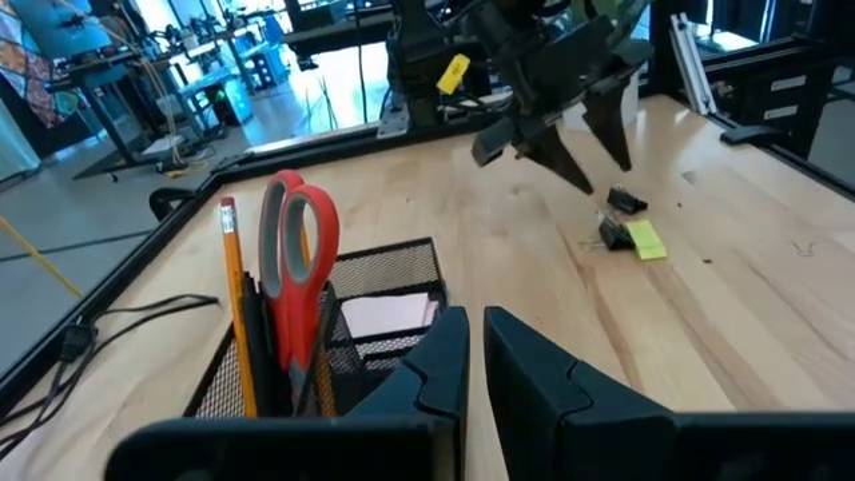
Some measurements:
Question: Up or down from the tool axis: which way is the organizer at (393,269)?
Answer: Down.

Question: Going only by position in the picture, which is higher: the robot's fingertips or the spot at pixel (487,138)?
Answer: The spot at pixel (487,138).

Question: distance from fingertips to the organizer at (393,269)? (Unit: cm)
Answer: 30.3 cm.

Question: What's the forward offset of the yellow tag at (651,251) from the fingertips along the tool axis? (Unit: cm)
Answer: 22.8 cm.

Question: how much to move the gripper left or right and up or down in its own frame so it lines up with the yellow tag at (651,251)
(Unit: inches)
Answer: Right 6.6 in; down 2.7 in.

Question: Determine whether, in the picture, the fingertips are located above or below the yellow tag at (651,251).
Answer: Below.

